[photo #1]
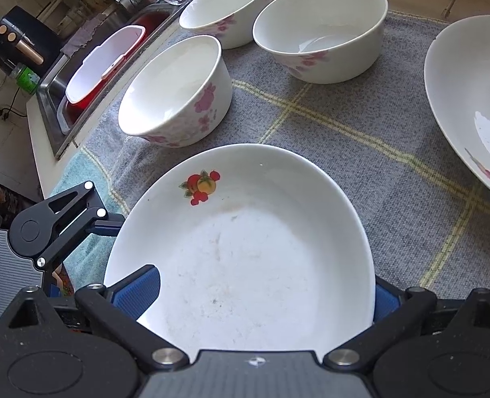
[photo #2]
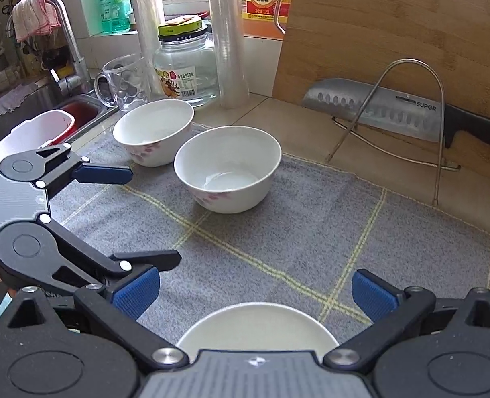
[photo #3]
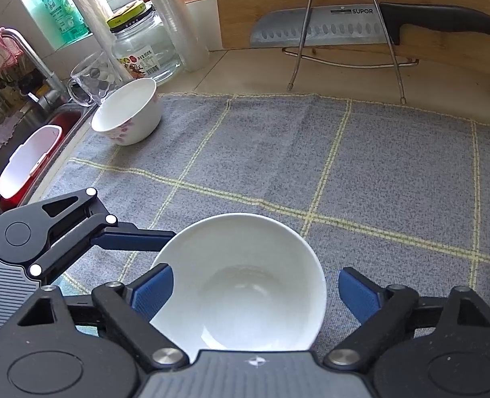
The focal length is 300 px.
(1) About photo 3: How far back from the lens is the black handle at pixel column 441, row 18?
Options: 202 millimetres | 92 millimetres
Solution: 202 millimetres
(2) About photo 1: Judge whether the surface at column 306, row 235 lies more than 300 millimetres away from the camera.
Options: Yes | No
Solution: No
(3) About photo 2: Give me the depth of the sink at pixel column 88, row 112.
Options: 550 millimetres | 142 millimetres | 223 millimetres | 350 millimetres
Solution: 550 millimetres
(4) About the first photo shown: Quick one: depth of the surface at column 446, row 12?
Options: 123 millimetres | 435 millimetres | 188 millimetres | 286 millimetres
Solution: 188 millimetres
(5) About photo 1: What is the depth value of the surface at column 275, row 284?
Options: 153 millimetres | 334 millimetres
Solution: 153 millimetres
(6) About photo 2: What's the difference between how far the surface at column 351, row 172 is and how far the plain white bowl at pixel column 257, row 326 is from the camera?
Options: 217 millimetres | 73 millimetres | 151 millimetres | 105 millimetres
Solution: 151 millimetres
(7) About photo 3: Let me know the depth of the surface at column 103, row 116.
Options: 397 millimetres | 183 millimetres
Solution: 397 millimetres
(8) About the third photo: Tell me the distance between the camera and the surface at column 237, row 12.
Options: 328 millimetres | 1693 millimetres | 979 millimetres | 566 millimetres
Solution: 328 millimetres
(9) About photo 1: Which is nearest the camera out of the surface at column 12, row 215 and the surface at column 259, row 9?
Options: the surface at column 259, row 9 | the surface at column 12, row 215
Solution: the surface at column 259, row 9
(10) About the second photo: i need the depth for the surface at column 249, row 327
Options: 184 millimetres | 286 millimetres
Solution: 184 millimetres
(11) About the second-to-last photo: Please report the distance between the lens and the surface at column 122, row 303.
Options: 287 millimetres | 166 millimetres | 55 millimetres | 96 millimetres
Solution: 96 millimetres
